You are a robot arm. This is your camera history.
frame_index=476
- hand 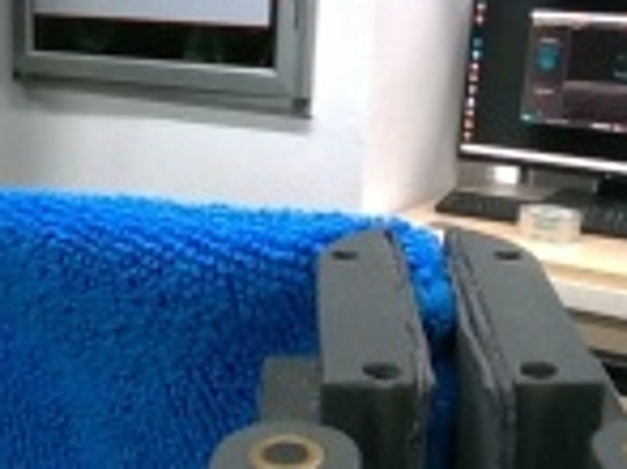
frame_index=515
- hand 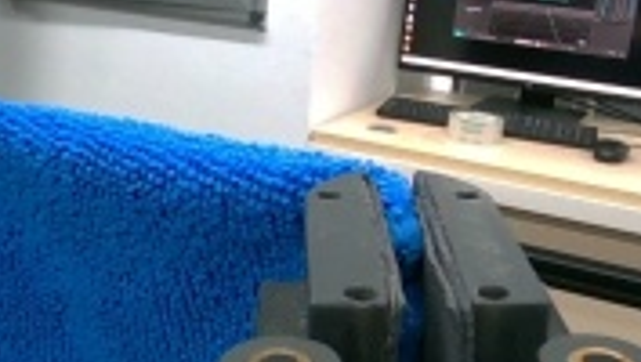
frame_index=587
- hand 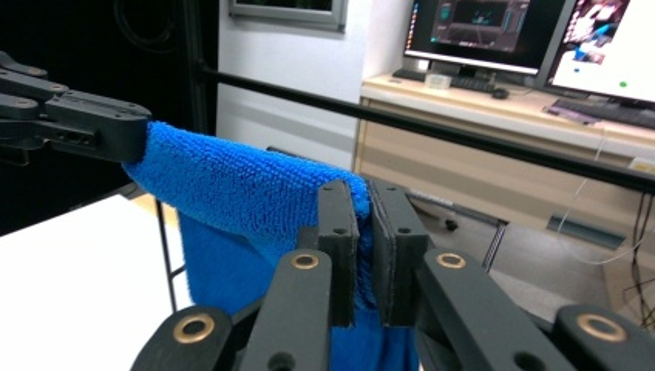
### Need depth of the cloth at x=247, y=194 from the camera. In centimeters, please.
13.1

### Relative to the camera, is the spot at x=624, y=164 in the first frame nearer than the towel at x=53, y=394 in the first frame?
no

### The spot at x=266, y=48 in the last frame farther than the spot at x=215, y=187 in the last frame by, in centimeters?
145.9

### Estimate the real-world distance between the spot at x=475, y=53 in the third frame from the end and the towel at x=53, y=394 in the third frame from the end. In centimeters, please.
175.3

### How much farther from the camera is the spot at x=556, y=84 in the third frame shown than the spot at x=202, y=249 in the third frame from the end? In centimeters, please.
122.4

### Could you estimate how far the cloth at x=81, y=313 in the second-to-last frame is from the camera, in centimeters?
16.2

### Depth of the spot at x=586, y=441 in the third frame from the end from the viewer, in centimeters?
7.8

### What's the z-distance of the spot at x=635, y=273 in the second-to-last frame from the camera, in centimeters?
96.1

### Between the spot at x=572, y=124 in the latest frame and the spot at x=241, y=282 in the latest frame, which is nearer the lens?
spot at x=241, y=282 in the latest frame

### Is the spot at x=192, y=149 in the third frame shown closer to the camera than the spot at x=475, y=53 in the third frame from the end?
yes

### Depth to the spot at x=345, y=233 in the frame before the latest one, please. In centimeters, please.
9.3

